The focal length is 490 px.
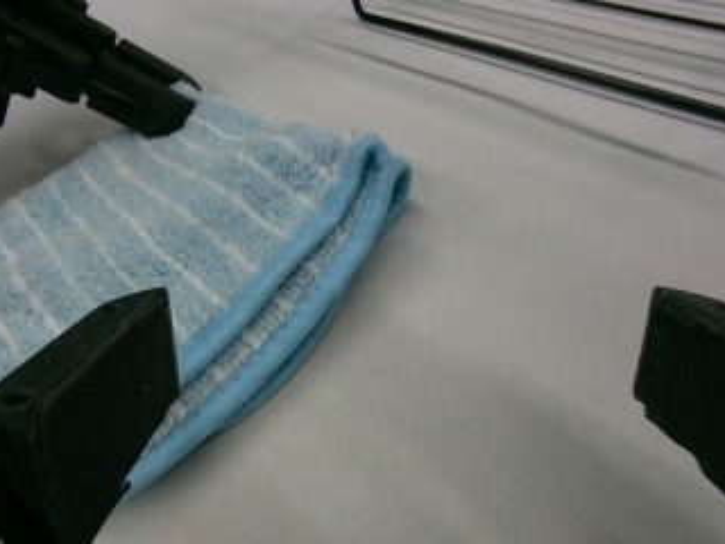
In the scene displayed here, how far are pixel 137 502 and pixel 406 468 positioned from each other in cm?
7.8

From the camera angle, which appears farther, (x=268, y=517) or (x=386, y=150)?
(x=386, y=150)

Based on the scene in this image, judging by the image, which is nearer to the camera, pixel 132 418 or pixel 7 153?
pixel 132 418

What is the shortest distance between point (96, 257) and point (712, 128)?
23.2cm

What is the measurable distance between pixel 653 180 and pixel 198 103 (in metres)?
0.187

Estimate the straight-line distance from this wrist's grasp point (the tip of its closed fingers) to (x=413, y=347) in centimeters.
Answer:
4.0

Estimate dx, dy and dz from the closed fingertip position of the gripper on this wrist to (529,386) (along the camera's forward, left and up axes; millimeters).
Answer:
(22, -37, -25)

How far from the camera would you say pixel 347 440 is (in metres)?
0.137

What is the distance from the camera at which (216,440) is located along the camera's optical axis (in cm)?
14.5

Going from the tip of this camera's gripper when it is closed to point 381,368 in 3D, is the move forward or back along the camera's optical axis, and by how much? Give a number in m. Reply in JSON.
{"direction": "forward", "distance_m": 0.035}

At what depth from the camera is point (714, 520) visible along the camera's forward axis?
0.356 feet

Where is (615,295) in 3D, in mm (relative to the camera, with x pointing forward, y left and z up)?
(144, -74, -7)

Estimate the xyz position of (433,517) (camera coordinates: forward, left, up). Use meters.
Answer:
(0.121, -0.018, -0.061)

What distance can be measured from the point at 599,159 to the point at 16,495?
0.185 metres

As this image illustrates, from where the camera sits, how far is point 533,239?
0.162m

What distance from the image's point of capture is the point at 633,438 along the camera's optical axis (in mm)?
122

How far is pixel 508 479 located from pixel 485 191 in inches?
3.88

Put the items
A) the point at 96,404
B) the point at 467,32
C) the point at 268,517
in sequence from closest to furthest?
the point at 96,404 → the point at 268,517 → the point at 467,32

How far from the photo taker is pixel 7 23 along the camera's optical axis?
184 mm

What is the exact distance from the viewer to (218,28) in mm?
301

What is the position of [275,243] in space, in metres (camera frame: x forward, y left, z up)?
(0.160, 0.028, 0.009)

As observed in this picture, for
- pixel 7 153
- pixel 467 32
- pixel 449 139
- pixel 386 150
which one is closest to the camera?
pixel 386 150

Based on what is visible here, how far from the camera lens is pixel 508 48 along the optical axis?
21.7 cm

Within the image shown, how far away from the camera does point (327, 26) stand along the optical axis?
0.894 feet

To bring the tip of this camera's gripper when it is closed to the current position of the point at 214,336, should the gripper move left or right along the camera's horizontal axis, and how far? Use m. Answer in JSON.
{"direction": "left", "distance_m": 0.052}

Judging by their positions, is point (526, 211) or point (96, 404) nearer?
point (96, 404)

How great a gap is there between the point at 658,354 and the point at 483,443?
0.058 m
